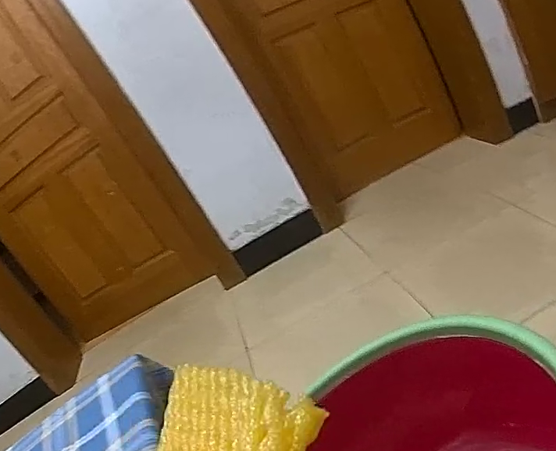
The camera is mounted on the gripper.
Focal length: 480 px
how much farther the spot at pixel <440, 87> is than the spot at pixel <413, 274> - 74 centimeters
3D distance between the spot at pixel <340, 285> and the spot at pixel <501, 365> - 126 centimeters
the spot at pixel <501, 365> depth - 29 centimeters
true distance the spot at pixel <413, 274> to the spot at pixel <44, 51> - 163 centimeters
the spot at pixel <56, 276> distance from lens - 207 centimeters
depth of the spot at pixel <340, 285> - 154 centimeters
